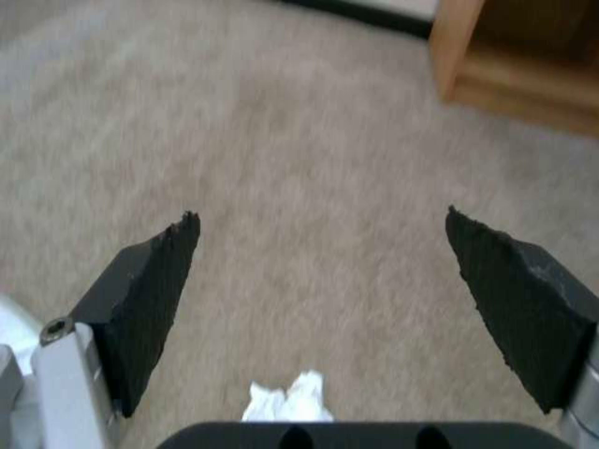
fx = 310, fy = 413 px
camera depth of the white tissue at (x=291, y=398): 0.315 metres
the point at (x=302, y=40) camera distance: 0.868 metres
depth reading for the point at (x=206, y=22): 0.867 metres
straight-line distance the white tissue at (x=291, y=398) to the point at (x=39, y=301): 0.314 metres
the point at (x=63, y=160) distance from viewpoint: 0.498 metres
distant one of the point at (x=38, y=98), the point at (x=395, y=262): the point at (x=38, y=98)
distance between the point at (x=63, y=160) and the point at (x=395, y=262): 0.547 metres
